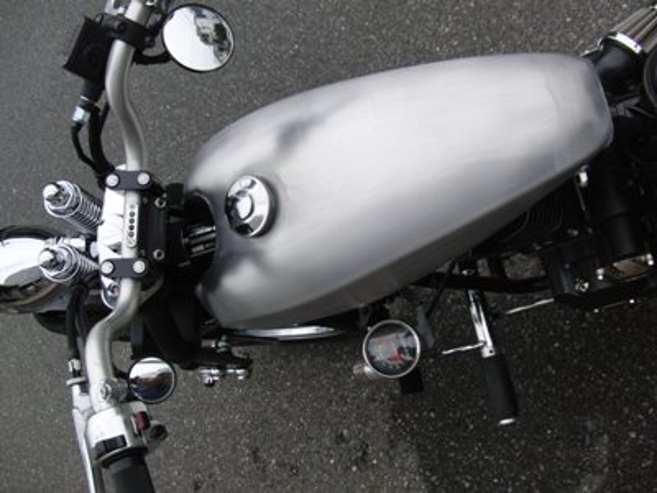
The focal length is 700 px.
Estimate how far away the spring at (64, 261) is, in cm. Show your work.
Edges: (38, 264), (97, 264)
Physical size ≈ 7.3 cm
Size in the image = 97 - 38 = 59 px
Depth = focal length · physical size / size in the image = 700 · 7.3 / 59 = 86.6 cm
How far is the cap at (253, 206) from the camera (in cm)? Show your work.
Edges: (250, 175), (250, 237)
Physical size ≈ 6.7 cm
Size in the image = 237 - 175 = 62 px
Depth = focal length · physical size / size in the image = 700 · 6.7 / 62 = 75.6 cm
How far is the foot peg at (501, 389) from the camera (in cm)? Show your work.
Edges: (491, 356), (509, 424)
Physical size ≈ 11.5 cm
Size in the image = √((509 - 491)² + (424 - 356)²) = 70 px
Depth = focal length · physical size / size in the image = 700 · 11.5 / 70 = 115.0 cm
